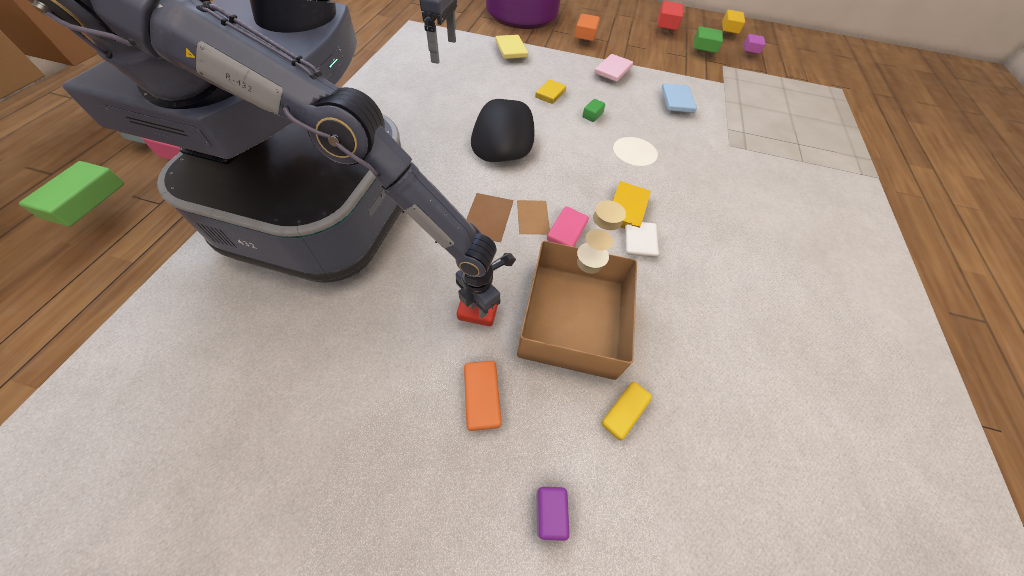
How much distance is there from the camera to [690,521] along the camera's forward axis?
752 millimetres

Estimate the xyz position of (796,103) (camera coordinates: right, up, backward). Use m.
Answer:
(1.302, 0.844, -1.657)

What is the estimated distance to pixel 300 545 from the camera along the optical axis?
2.271 ft

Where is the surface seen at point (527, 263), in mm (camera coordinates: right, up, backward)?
(46, 73, -1082)

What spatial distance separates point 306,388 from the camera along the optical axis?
2.786 feet

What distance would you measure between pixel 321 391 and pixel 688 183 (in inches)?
52.77

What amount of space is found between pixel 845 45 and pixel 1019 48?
2.884ft

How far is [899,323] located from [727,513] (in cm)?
81.4

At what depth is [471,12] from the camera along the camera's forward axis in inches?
77.59

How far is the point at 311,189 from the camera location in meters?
0.853

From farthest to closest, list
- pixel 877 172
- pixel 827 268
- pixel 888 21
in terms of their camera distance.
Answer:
1. pixel 888 21
2. pixel 877 172
3. pixel 827 268

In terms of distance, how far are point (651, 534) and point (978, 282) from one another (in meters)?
1.376

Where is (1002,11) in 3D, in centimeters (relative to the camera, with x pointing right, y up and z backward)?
(253.0, 142.6, -186.8)

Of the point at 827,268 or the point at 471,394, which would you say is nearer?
the point at 471,394

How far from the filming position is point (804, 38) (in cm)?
204.8

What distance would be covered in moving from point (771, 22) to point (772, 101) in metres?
0.931

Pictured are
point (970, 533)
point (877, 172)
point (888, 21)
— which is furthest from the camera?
point (888, 21)

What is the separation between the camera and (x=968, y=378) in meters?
0.971

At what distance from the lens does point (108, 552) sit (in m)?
0.670

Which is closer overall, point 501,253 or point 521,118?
point 501,253

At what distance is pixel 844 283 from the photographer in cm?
111.4

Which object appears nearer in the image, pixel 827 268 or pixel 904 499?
pixel 904 499

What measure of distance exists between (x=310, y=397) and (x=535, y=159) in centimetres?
104.4
